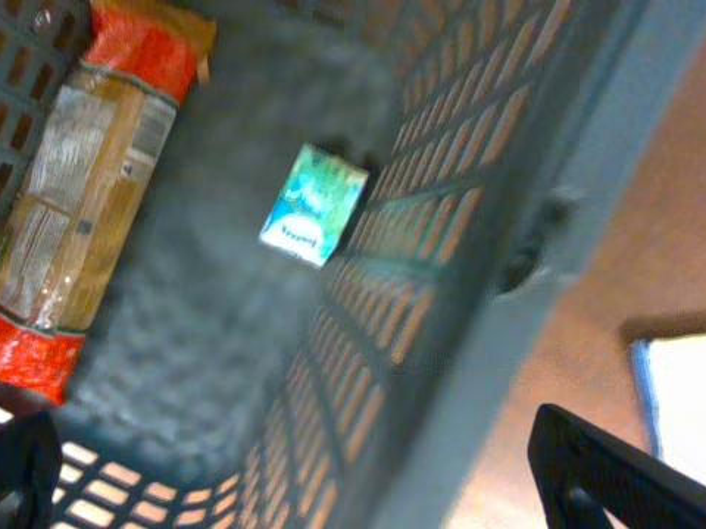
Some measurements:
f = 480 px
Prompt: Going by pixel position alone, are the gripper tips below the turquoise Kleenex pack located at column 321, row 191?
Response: Yes.

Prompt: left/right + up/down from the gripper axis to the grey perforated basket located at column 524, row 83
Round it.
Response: The in-plane displacement from the gripper axis to the grey perforated basket located at column 524, row 83 amounts to 7 cm to the right and 6 cm up.

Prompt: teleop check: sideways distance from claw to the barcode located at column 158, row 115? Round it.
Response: From here, 10 cm to the left.

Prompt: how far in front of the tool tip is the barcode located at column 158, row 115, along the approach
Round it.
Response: 27 cm or so.

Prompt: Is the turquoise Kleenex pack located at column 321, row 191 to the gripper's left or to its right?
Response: It's right for the turquoise Kleenex pack located at column 321, row 191.

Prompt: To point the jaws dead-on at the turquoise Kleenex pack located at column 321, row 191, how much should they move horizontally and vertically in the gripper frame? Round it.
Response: In gripper coordinates, pointing the fingers straight at the turquoise Kleenex pack located at column 321, row 191 calls for a shift of 2 cm to the right and 3 cm down.

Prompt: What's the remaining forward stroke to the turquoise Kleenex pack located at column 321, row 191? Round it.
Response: 25 cm or so.

